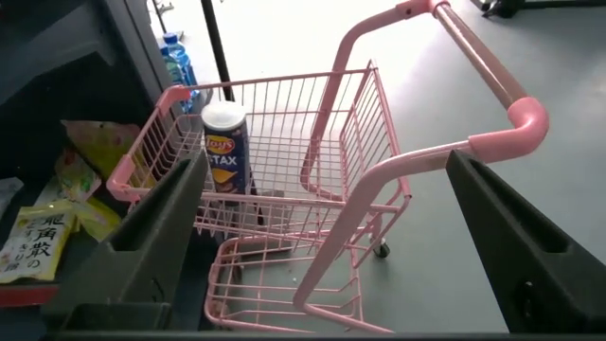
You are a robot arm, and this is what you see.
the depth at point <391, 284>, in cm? 104.5
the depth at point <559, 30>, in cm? 208.3
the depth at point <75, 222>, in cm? 64.5
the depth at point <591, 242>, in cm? 113.0
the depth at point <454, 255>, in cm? 109.4
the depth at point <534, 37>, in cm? 204.2
